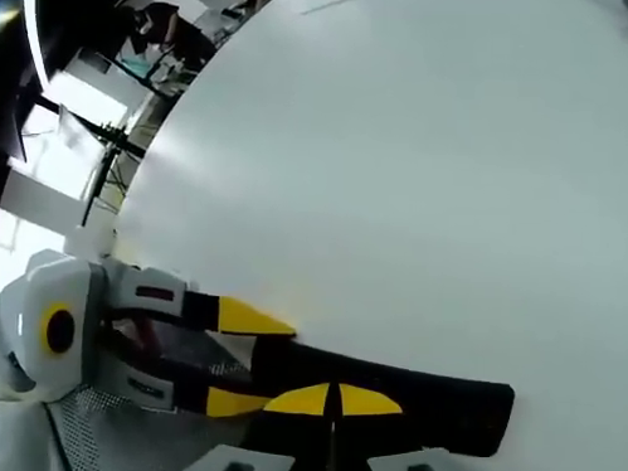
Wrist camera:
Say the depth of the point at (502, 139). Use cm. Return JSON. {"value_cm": 12.9}
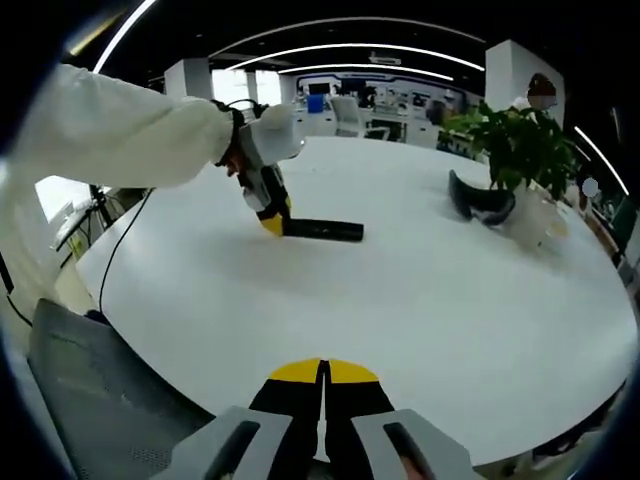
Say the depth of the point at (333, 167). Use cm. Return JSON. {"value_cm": 60.6}
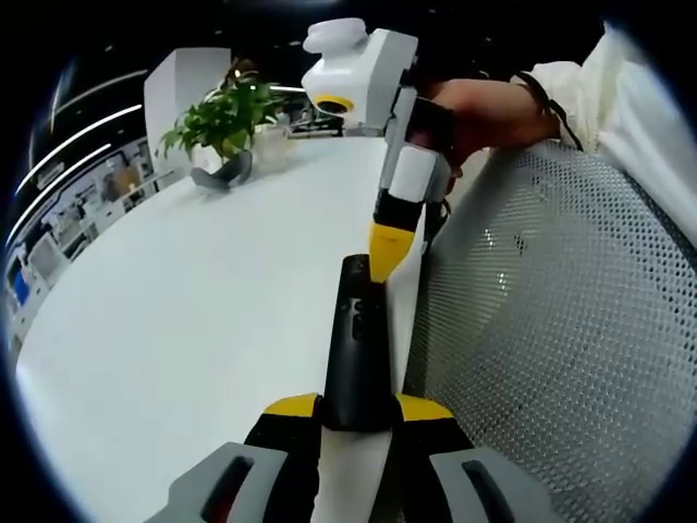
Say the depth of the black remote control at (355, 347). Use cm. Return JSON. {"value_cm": 13.6}
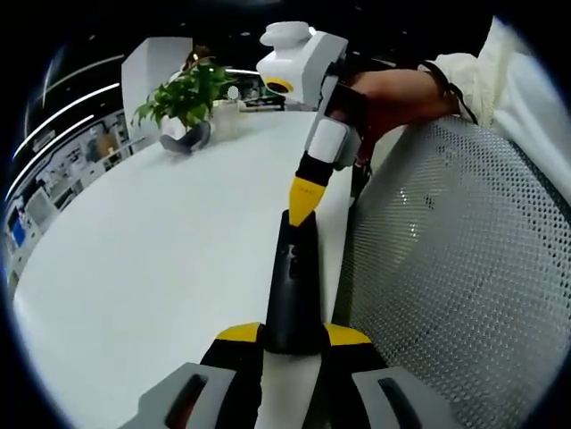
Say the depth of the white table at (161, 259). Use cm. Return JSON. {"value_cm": 17.4}
